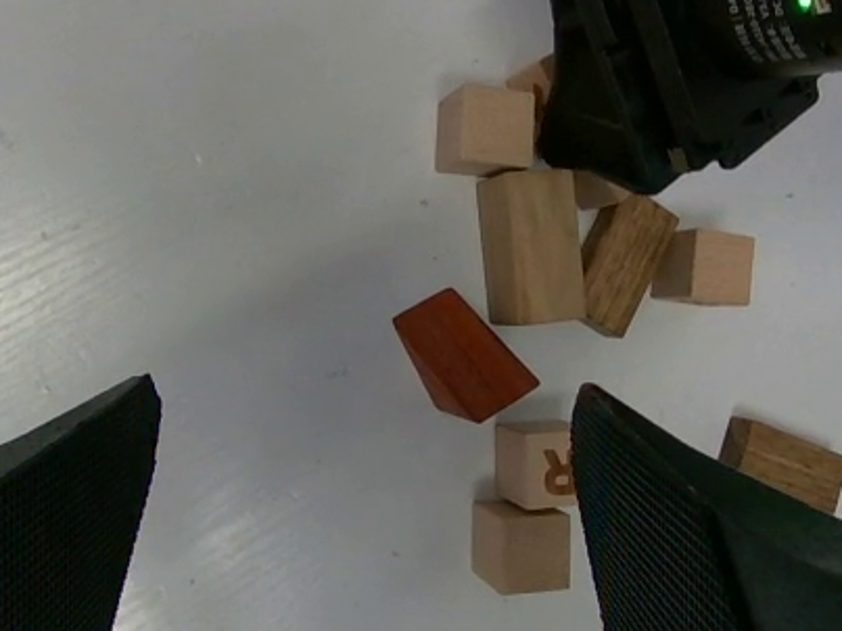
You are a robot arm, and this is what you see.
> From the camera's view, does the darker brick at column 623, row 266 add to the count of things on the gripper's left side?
No
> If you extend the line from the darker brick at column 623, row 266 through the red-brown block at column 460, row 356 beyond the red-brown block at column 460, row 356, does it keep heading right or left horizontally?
Left
